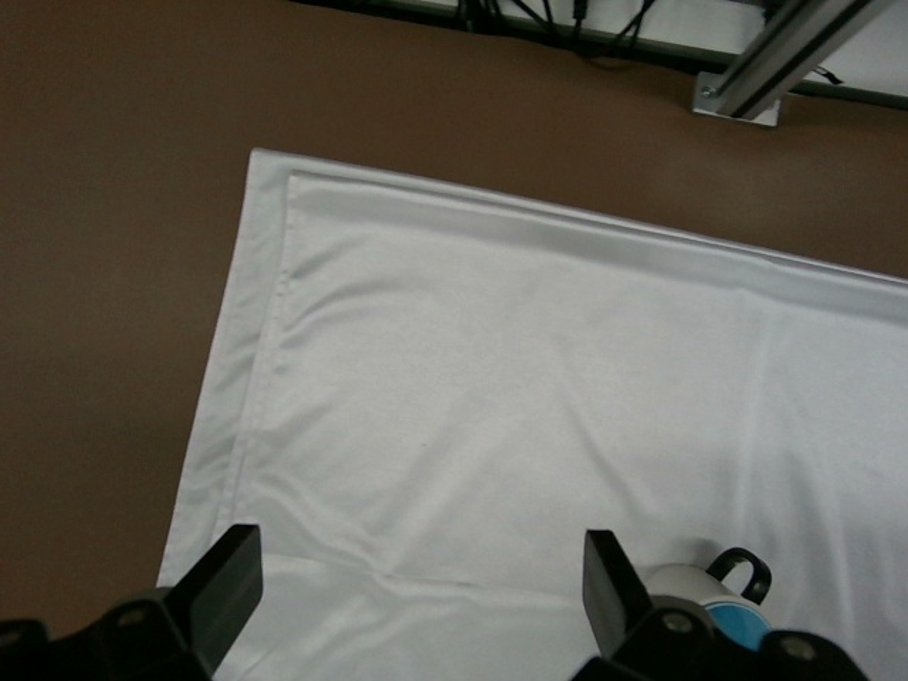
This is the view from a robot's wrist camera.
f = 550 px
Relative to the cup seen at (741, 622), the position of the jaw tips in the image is higher.
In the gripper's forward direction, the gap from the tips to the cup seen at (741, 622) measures 223 mm.
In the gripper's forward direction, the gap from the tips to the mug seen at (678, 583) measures 281 mm.
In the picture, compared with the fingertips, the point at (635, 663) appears lower.
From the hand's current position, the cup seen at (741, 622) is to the right.
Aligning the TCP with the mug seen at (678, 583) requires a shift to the right.
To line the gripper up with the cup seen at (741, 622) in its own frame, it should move 217 mm to the right and 160 mm down.
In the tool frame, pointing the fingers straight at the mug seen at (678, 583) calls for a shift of 195 mm to the right and 162 mm down.
